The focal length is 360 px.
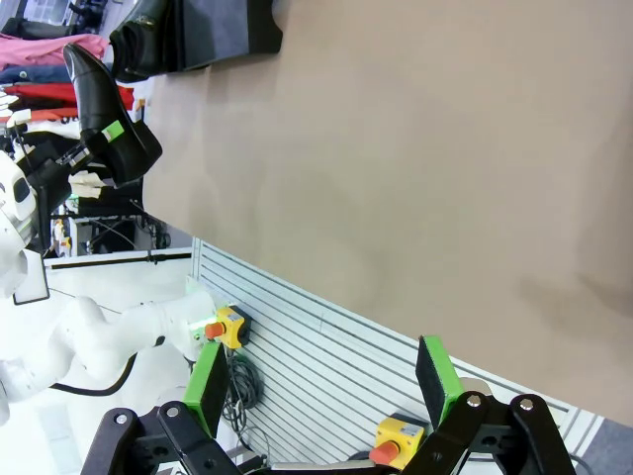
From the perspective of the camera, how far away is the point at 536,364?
12.16 inches

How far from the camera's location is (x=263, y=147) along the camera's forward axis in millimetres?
562

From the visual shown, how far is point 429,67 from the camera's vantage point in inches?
14.30

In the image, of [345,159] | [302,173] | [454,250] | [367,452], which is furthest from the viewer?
[367,452]

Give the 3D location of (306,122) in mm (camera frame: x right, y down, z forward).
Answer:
(-18, -173, 496)

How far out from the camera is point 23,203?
331 mm

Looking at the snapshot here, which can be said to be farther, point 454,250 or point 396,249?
point 396,249

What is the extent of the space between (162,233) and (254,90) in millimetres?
2920

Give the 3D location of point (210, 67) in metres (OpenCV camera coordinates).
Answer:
(-0.225, -0.363, 0.661)

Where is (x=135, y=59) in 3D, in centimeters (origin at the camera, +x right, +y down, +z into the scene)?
(-37.2, -37.0, 59.5)

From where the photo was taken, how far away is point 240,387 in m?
0.861

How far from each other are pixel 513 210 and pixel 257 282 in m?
0.617

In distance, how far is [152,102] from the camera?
0.873 meters

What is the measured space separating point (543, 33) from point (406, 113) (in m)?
0.186

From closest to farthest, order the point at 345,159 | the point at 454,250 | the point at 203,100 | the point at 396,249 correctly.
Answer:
the point at 454,250 < the point at 396,249 < the point at 345,159 < the point at 203,100

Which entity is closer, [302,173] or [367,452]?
[302,173]

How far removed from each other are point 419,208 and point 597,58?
10.23 inches

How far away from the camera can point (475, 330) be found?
0.356 m

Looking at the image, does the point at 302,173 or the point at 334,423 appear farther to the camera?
the point at 334,423

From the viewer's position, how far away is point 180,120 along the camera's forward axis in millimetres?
756

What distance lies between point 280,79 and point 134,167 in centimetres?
27.3

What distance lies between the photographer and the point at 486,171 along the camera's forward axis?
1.104ft

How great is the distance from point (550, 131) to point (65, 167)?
0.572 m
